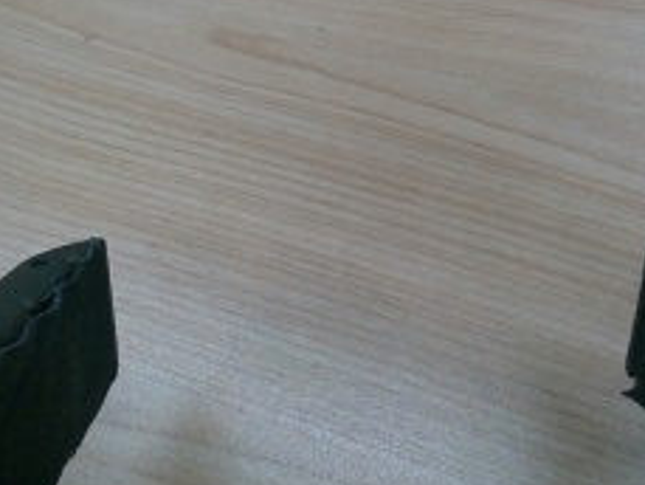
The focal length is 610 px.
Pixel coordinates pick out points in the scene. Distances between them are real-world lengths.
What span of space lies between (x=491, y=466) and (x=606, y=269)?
0.160 feet

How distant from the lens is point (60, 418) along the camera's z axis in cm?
7.6

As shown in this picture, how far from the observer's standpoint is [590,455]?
11.2 centimetres

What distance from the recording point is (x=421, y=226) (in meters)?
0.136

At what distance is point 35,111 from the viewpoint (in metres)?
0.158

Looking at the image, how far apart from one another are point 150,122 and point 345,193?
54 mm

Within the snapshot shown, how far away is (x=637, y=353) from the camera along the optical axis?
0.091m

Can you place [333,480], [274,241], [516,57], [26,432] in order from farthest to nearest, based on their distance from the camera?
1. [516,57]
2. [274,241]
3. [333,480]
4. [26,432]

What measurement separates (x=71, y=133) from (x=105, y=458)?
0.081 metres

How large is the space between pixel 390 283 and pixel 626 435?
0.052 meters

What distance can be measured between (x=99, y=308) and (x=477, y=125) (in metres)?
0.100

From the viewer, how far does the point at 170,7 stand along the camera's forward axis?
17.5 centimetres

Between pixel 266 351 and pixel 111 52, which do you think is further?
pixel 111 52

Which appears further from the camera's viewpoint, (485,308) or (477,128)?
(477,128)

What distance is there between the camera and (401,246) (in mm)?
134

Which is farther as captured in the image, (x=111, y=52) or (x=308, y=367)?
(x=111, y=52)

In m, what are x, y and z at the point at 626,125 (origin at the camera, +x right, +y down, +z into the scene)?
(0.073, -0.028, 0.146)

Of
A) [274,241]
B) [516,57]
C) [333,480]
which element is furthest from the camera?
[516,57]

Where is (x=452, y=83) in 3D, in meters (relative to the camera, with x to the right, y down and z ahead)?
(0.033, -0.041, 0.155)

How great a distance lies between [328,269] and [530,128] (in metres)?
0.061

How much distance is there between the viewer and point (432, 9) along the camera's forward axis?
0.168 m

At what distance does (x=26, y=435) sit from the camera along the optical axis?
68mm

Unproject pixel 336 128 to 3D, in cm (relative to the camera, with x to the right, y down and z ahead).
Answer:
(0.3, -2.8, 15.0)
